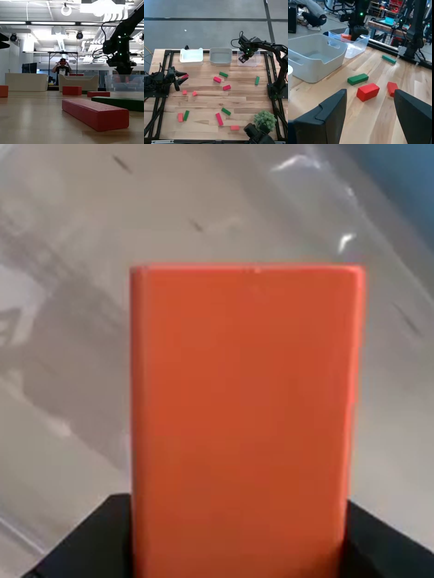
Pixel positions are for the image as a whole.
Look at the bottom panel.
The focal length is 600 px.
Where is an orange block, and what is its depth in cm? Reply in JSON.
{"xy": [244, 451], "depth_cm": 7.8}
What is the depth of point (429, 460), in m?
0.171
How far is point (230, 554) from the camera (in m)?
0.081
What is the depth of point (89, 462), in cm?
16.1
